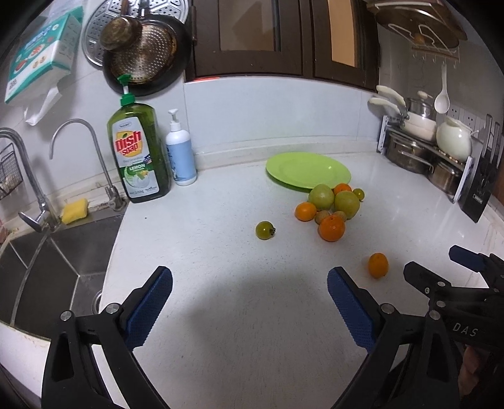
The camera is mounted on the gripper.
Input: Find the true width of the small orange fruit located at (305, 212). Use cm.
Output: About 3.7 centimetres across.
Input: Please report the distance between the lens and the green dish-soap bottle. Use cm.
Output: The green dish-soap bottle sits about 33.2 centimetres away.
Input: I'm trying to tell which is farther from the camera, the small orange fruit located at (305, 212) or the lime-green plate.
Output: The lime-green plate lies farther out.
